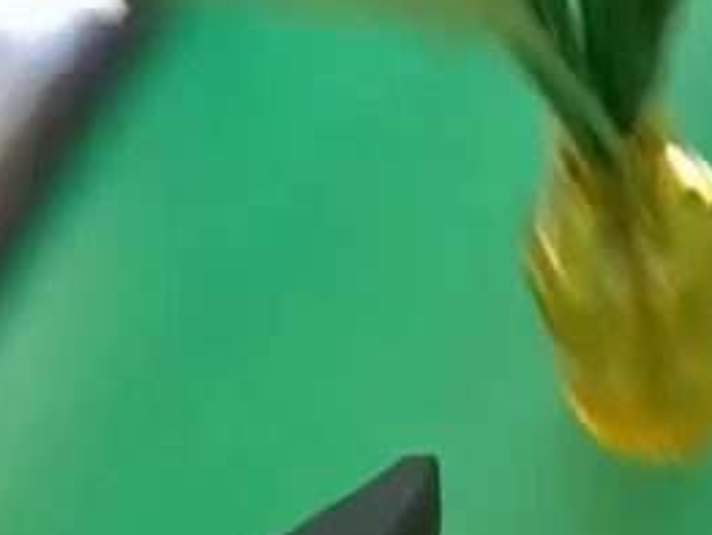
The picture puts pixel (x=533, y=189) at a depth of 40.6 cm.
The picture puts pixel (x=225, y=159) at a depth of 48.8 cm.
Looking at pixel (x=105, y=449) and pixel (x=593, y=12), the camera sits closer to pixel (x=593, y=12).
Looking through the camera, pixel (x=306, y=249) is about 43.0 cm away.
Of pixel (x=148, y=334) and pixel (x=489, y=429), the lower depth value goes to pixel (x=489, y=429).
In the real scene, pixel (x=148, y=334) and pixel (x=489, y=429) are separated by 17.5 cm, point to point.
